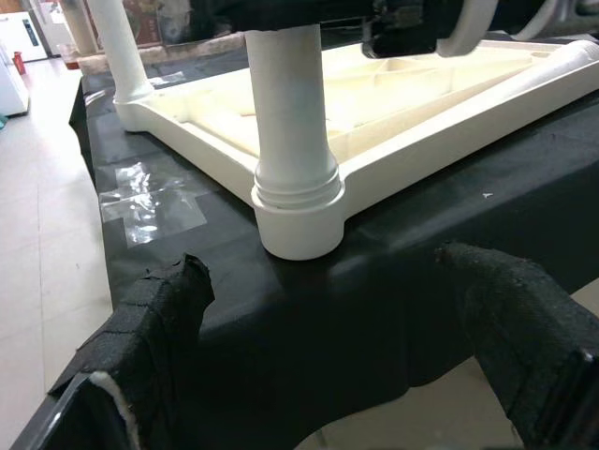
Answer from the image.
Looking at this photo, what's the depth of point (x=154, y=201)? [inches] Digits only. 10.9
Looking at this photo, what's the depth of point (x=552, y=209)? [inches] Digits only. 9.3
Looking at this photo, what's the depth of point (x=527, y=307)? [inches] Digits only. 2.8
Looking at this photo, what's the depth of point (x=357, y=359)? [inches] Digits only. 7.7
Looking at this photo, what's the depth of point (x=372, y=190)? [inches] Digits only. 8.7
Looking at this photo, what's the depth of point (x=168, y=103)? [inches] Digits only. 16.8
